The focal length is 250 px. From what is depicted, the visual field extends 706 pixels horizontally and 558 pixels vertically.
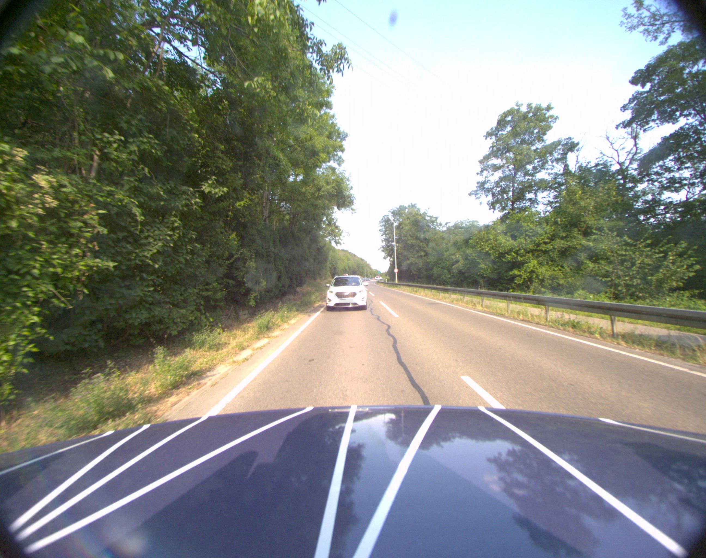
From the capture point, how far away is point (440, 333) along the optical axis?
23.9 feet

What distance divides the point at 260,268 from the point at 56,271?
226 inches

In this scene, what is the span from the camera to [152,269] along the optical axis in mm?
4562

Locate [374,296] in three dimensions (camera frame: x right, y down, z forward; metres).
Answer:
(1.80, 1.30, 22.32)

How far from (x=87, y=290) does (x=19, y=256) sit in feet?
2.98

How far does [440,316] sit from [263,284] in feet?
23.5

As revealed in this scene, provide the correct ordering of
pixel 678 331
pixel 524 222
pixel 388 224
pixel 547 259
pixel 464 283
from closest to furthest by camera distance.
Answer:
1. pixel 678 331
2. pixel 547 259
3. pixel 524 222
4. pixel 464 283
5. pixel 388 224

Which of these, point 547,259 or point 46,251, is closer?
point 46,251

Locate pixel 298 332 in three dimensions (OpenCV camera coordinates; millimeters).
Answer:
(-1758, 1603, 7857)

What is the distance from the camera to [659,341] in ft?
17.6

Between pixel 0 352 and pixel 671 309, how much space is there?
15.4 m

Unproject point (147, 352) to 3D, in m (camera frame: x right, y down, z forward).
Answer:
(-4.37, 1.49, 5.24)

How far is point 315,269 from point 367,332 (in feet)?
109

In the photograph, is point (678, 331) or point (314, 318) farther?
point (314, 318)

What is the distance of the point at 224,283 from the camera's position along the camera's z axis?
8288 millimetres

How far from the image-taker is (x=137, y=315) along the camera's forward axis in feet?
15.3

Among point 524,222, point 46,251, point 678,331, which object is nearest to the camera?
point 46,251

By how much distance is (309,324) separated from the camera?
9.14 m

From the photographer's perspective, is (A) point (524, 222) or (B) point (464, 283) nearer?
(A) point (524, 222)

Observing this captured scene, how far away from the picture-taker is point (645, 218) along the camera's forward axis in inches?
723

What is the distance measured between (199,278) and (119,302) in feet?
8.55

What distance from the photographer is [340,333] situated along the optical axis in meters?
7.44

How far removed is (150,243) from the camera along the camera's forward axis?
14.0 ft
